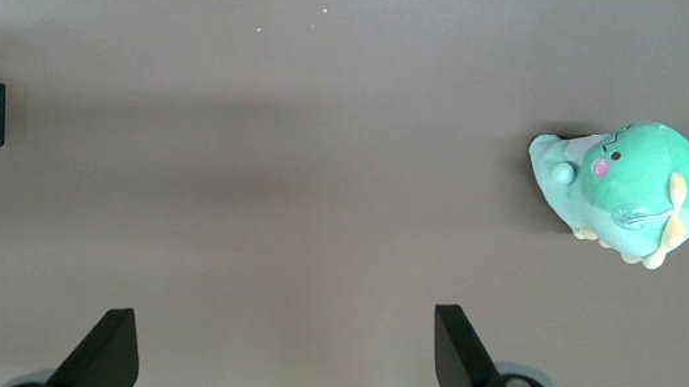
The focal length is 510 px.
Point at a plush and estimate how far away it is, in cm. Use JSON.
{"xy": [632, 188], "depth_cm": 44.9}
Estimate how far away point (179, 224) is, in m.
0.654
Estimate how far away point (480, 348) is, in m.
0.122
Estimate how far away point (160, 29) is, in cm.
60.3
